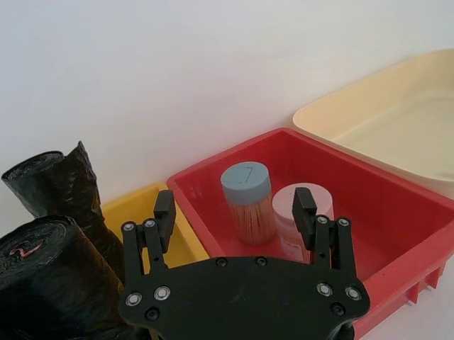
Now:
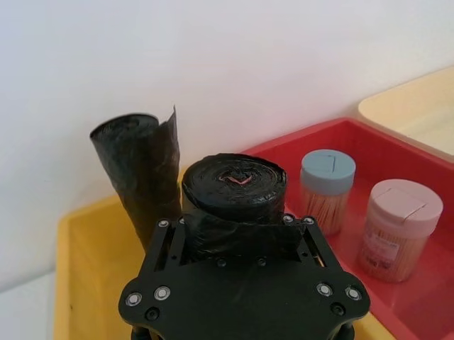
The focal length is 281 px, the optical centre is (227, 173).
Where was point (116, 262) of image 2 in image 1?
hidden
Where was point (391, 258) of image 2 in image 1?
[300, 259]
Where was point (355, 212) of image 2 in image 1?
hidden
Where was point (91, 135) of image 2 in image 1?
[3, 177]
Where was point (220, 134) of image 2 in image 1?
[157, 158]
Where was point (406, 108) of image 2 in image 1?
[350, 111]
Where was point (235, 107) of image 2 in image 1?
[166, 132]
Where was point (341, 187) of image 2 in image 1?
[255, 196]
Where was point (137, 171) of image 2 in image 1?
[44, 202]
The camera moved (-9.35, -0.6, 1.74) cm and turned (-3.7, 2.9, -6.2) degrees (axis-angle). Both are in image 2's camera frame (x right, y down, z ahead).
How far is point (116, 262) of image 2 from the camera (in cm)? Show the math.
Match in image 1: hidden, so can't triangulate
Depth by eye ≈ 30.4 cm
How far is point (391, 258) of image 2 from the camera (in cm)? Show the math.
Match in image 1: (300, 259)
Lens distortion: small
With the camera's turn undone = (300, 259) rotated by (3.7, -2.9, 6.2) degrees = (275, 245)
Shift in x = 275 − 391 = -116 px
Pixels from centre = 275 − 227 = 48 px
Depth = (focal length × move right − pixels from centre × move ahead) ÷ shift = (281 × (-9.35) − 48 × 1.74) ÷ (-116) = (-2627.35 − 83.52) ÷ (-116) = -2710.87 ÷ (-116) = 23.4 cm
